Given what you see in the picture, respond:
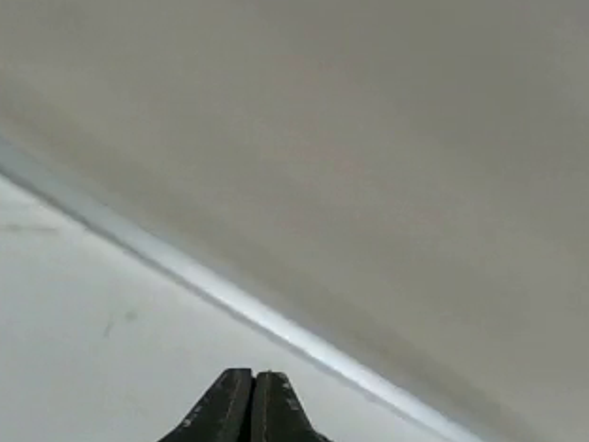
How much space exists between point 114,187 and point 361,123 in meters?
0.212

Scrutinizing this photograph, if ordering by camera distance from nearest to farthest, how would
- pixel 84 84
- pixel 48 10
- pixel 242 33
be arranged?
pixel 242 33 → pixel 48 10 → pixel 84 84

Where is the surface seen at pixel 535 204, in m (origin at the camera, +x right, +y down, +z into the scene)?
(0.145, -0.009, 0.451)

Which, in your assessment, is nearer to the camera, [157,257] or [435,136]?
[435,136]

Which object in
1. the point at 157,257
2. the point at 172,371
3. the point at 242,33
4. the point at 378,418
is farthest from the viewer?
the point at 378,418

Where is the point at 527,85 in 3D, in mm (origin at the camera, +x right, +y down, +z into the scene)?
(121, -69, 394)

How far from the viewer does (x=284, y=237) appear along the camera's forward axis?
54.2 centimetres

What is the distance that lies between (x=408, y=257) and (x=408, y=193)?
62 millimetres

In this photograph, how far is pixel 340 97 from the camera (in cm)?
43.5

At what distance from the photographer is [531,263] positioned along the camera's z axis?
19.23 inches

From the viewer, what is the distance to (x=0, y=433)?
0.443 meters

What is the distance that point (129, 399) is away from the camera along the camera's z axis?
1.635 feet

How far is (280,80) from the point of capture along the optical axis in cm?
44.0

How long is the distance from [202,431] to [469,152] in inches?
14.10

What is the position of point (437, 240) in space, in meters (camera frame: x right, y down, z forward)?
(0.096, 0.014, 0.499)

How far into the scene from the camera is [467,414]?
64.7 centimetres

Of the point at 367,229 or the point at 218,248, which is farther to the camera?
the point at 218,248

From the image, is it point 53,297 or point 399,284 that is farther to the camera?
point 399,284

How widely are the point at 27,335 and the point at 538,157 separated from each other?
340 mm

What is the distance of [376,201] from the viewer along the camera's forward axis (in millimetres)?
488

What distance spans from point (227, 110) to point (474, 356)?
281 mm

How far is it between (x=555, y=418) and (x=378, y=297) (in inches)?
8.00

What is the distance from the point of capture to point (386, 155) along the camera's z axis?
458 mm
